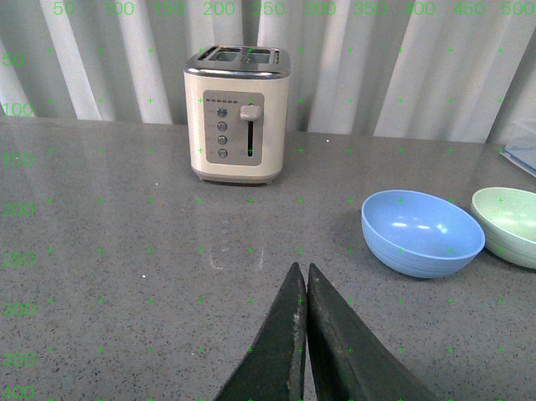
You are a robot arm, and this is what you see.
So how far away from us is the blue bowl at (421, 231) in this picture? about 43cm
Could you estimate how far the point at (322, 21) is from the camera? about 65cm
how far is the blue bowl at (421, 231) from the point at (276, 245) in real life about 19cm
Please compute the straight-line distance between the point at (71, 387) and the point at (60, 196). about 32cm
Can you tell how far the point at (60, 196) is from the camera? about 50cm
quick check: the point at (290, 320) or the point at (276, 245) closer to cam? the point at (290, 320)
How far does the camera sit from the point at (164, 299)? about 34cm
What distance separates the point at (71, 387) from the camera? about 26cm
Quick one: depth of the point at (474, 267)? about 40cm
